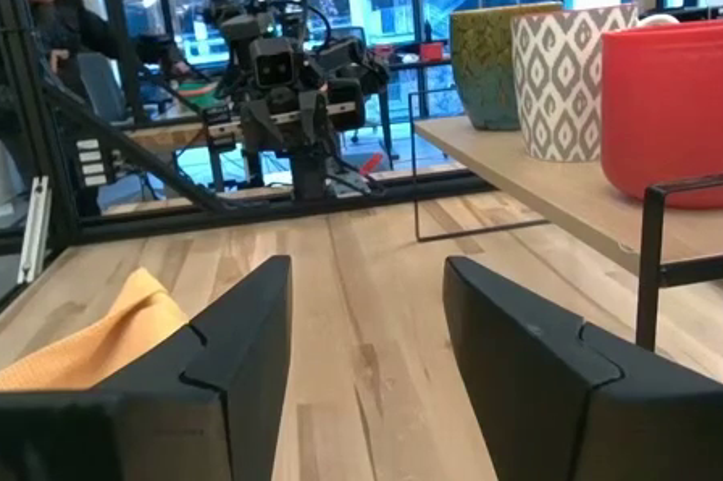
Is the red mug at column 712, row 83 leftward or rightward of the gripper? right
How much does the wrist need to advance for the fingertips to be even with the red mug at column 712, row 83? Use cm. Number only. 14.4
